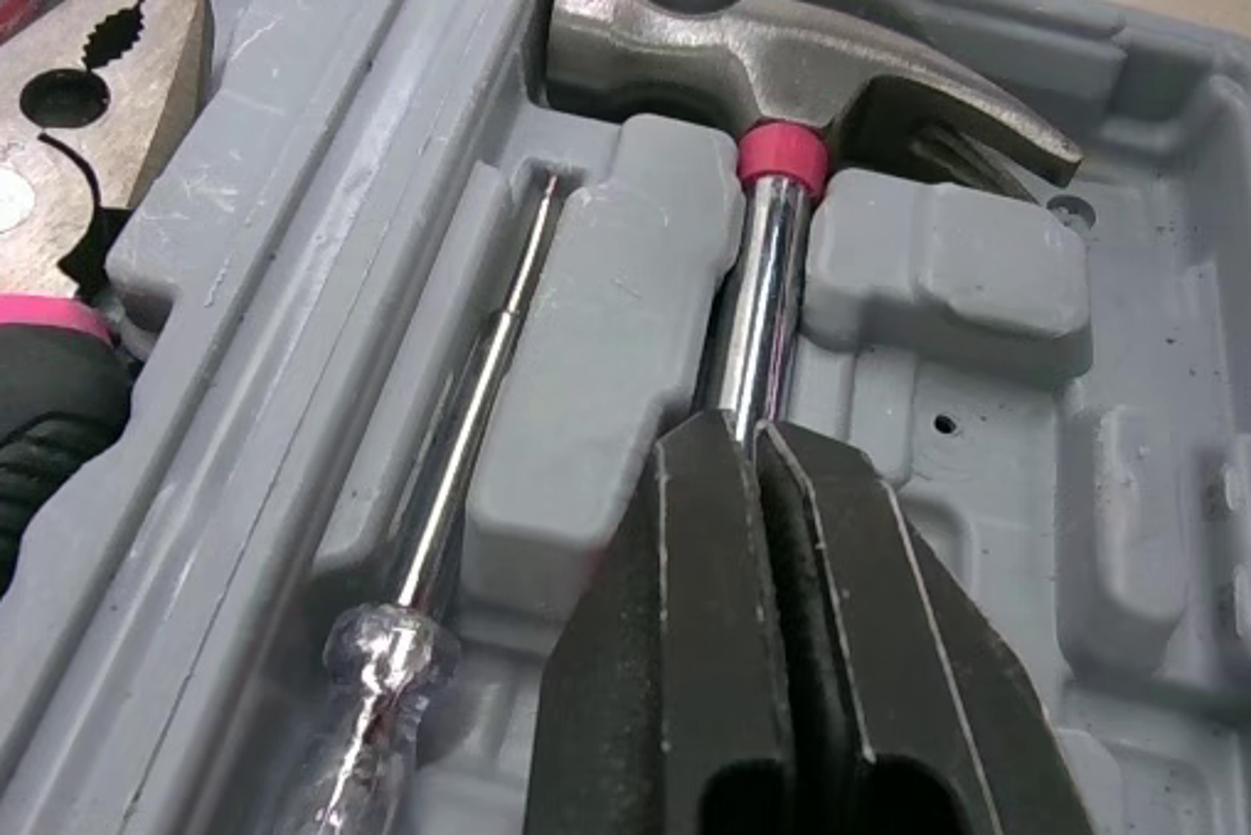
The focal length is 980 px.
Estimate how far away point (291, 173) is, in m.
0.116
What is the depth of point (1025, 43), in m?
0.146
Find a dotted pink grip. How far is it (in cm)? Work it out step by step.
Position in the image: (776, 149)
Edges: (740, 149), (825, 167)
Size in pixels = sqrt((825 - 740)^2 + (167 - 149)^2) = 87 px
Physical size ≈ 1.2 cm
Depth = focal length * physical size / size in pixels = 980 * 1.2 / 87 = 13.5 cm
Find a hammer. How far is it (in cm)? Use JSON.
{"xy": [808, 84], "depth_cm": 13.3}
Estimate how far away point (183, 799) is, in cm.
8.3
